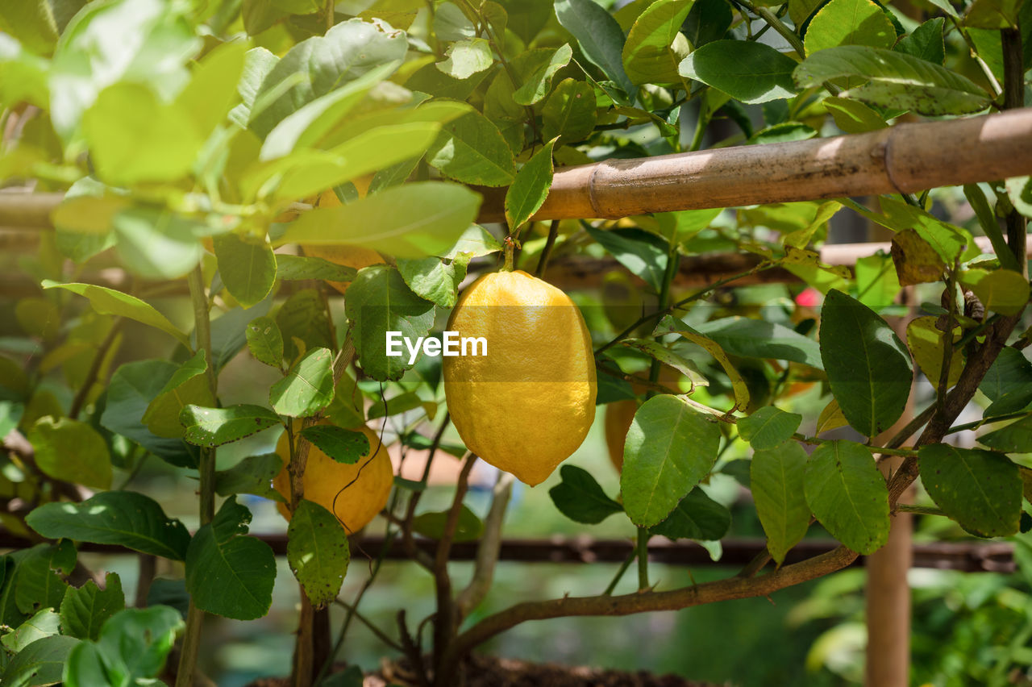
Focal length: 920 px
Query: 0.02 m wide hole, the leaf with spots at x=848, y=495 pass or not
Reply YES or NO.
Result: NO
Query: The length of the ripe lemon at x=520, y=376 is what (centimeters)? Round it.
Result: 11 cm
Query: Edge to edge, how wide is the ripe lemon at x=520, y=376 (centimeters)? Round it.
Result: 7 cm
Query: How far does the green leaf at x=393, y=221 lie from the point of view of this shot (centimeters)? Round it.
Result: 32 cm
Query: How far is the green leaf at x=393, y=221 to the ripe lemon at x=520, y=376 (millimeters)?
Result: 147 mm
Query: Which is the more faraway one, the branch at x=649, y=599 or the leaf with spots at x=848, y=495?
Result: the branch
